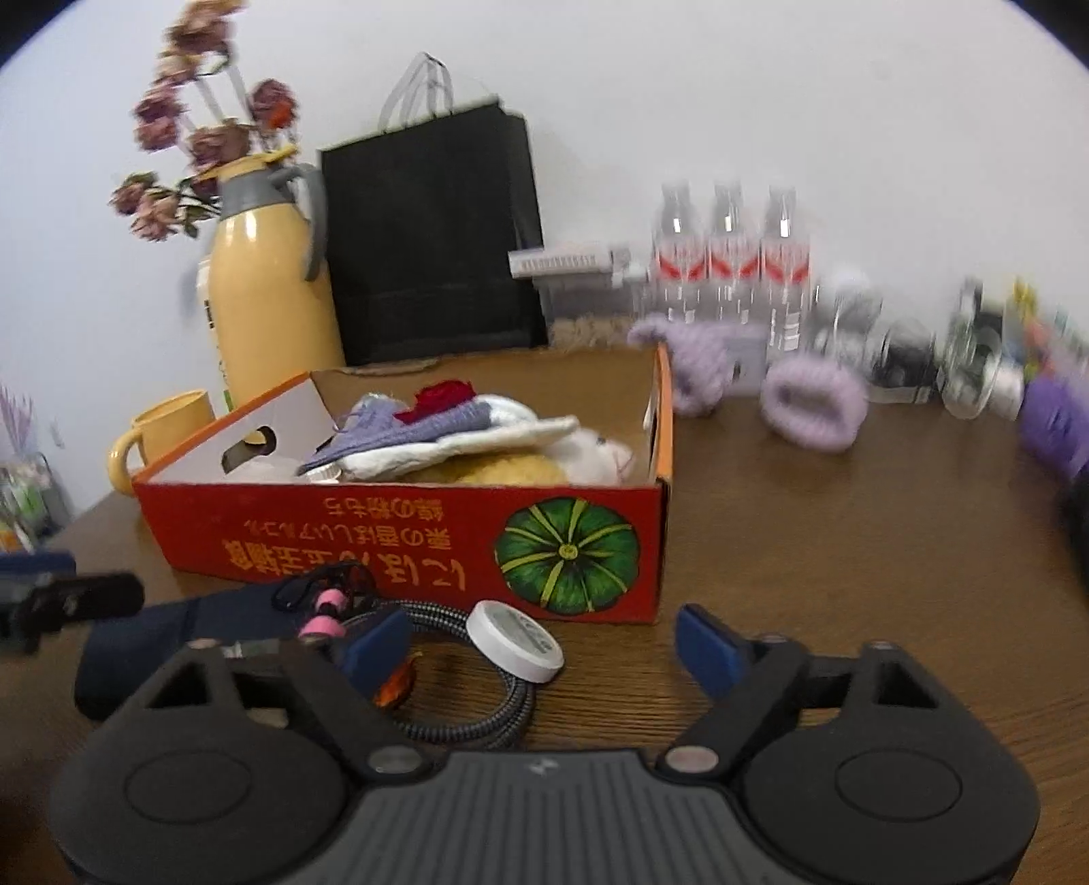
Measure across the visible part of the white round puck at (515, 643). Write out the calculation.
Real size ~ 3.9 cm
Edges: (469, 614), (559, 670)
Size in pixels = sqrt((559 - 469)**2 + (670 - 614)**2) = 106 px
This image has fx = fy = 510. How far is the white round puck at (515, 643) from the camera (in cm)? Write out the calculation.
Depth = focal length * real size / size in pixels = 510 * 3.9 / 106 = 18.8 cm
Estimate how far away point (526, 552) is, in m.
0.205
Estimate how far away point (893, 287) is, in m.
0.498
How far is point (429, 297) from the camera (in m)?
0.535
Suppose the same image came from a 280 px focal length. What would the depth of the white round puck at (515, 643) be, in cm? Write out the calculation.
Depth = focal length * real size / size in pixels = 280 * 3.9 / 106 = 10.3 cm
